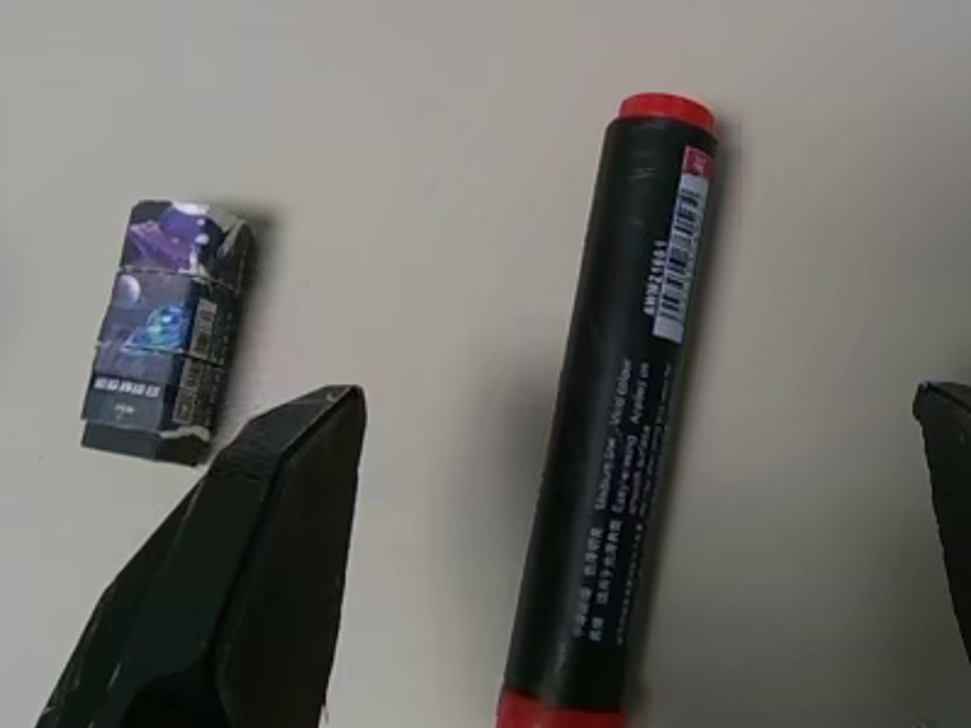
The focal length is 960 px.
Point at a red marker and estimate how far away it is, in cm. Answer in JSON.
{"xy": [616, 441], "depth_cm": 14.1}
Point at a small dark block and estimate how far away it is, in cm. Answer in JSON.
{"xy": [169, 329], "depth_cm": 15.8}
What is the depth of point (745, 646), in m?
0.144
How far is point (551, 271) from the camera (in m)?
0.154
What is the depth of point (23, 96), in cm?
17.9
